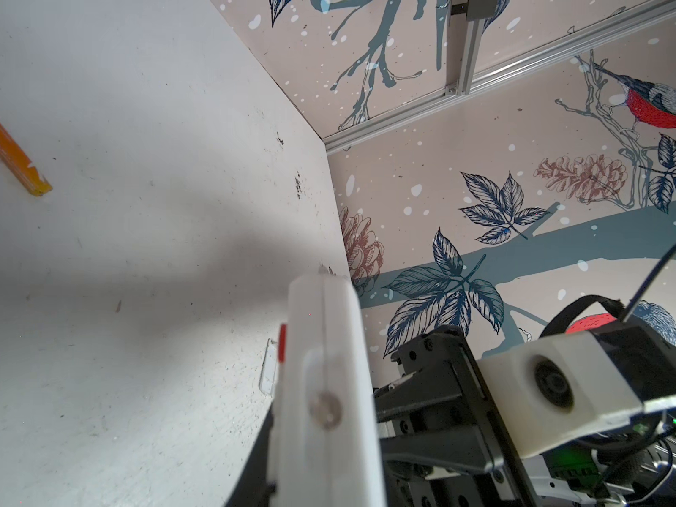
> Please tell me the depth of the spot at pixel column 53, row 62 as seen from the camera.
(A) 7.1 inches
(B) 15.2 inches
(C) 32.3 inches
A
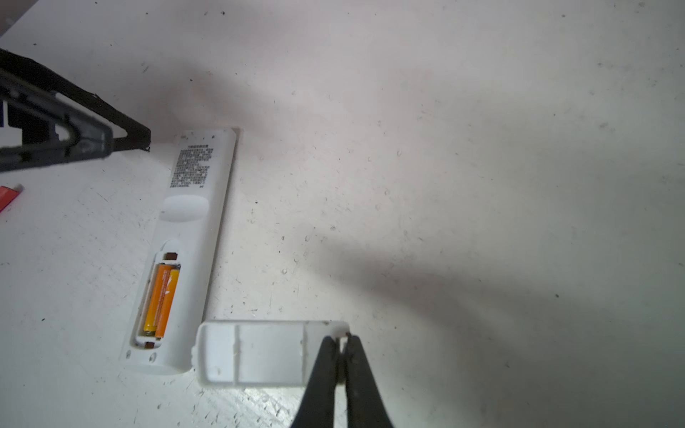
> Please tell me the depth of the spot at pixel column 493, row 351 as seen from the camera.
(A) 12.5 inches
(B) 5.9 inches
(C) 26.4 inches
B
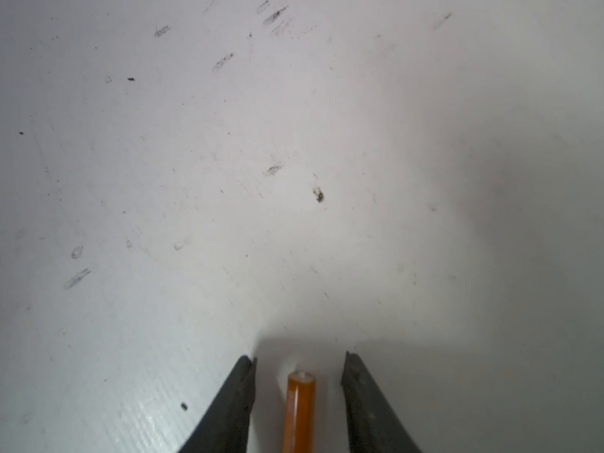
> Please tell me the depth of the spot at pixel column 302, row 211 as seen from the camera.
(A) 1.2 inches
(B) 4.4 inches
(C) 2.3 inches
B
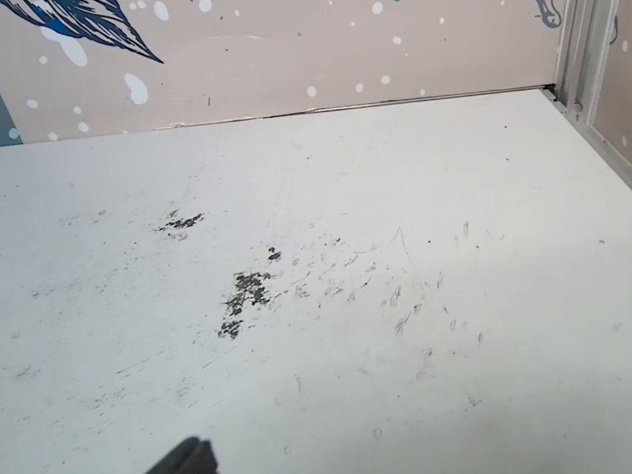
> Please tell me the depth of the spot at pixel column 212, row 395 as seen from the camera.
(A) 45.4 inches
(B) 9.7 inches
(C) 98.2 inches
(D) 21.0 inches
B
